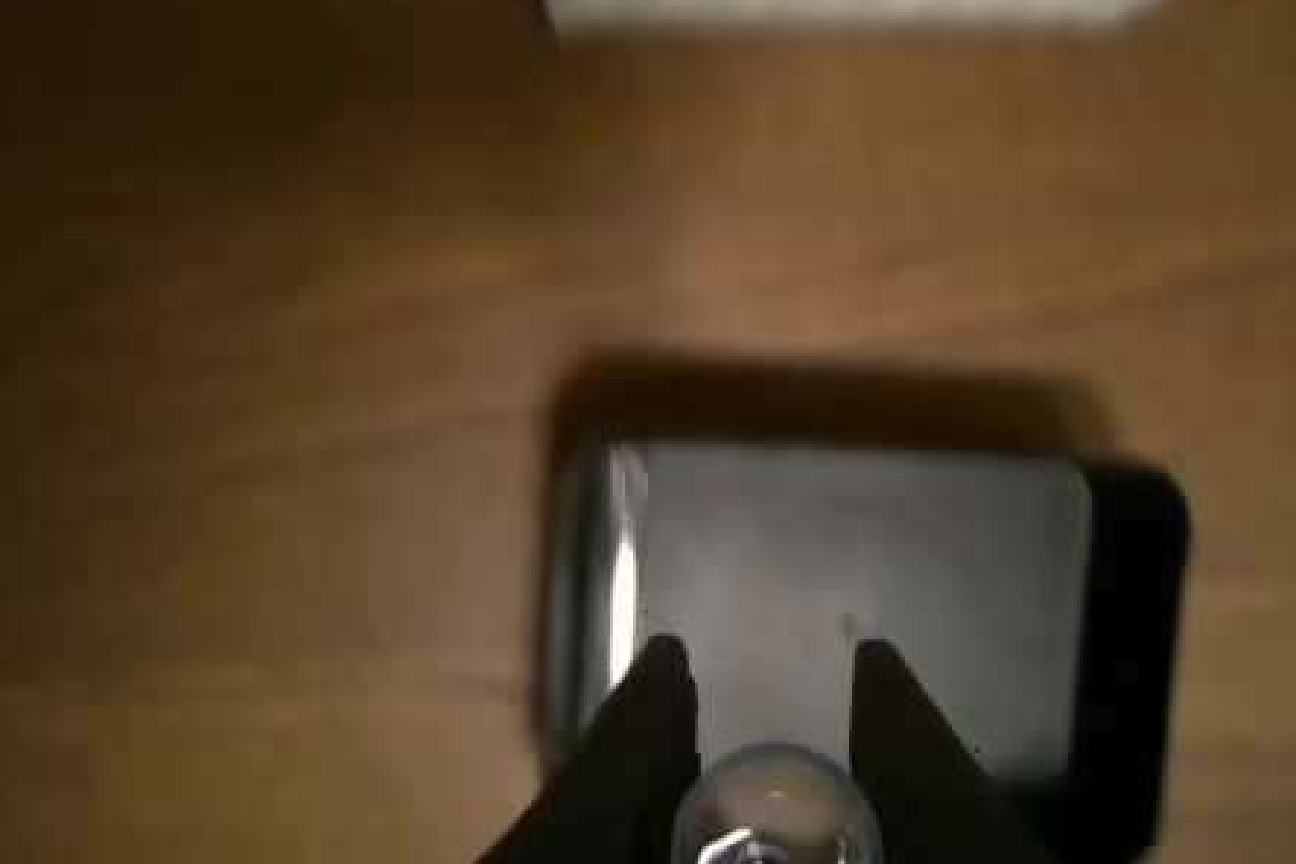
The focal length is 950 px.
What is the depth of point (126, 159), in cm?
26.5
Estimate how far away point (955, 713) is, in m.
0.31
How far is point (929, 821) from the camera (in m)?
0.06
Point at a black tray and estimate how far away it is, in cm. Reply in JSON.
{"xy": [1119, 652], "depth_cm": 30.3}
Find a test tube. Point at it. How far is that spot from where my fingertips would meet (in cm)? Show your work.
Where the fingertips would meet: pixel (770, 697), depth ≈ 9.6 cm
Test tube: pixel (774, 807), depth ≈ 6.7 cm
Ahead = object depth - fingertip depth = 6.7 - 9.6 = -2.9 cm
Right of the fingertips ≈ 0.0 cm
Down from the fingertips ≈ -0.3 cm
Distance = √(ahead² + right² + down²) = √((-2.9)² + 0.0² + (-0.3)²) = 2.9 cm
